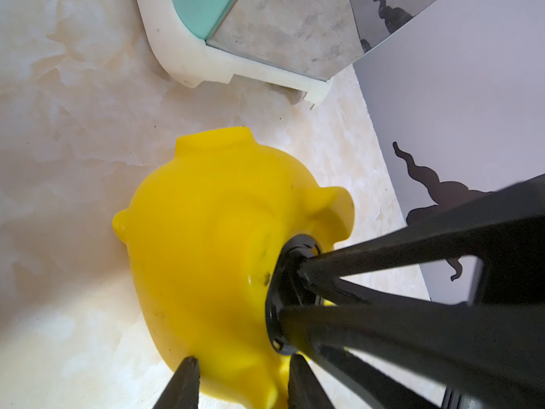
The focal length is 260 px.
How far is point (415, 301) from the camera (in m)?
0.079
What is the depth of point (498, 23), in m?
0.334
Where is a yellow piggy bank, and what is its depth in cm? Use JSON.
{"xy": [215, 211], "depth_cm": 9.0}
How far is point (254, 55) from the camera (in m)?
0.186
